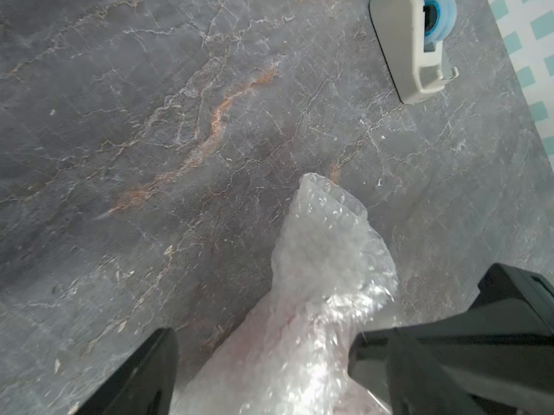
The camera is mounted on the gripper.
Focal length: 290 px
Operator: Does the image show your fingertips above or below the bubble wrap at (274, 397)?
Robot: Above
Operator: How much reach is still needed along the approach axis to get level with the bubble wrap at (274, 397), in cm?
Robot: 0.9
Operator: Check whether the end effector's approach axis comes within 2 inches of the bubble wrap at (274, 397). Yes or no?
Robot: Yes
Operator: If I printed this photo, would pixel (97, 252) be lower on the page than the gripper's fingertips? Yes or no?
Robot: No
